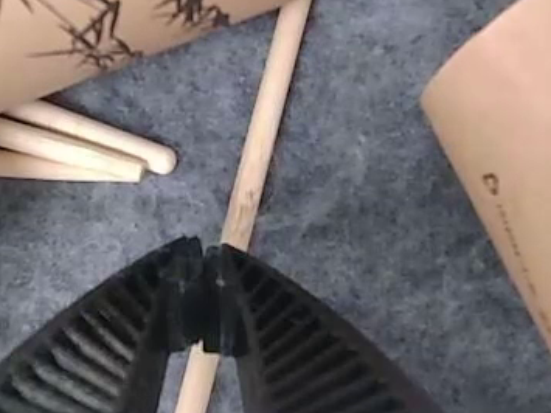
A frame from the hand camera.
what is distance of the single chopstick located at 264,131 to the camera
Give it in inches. 5.4 in.
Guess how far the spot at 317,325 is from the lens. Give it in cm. 10.8 cm.
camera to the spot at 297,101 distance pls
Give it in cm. 14.1 cm.
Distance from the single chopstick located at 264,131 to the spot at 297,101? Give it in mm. 10 mm.
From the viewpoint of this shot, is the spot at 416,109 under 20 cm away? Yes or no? Yes.
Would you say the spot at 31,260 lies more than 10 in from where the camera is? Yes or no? No.
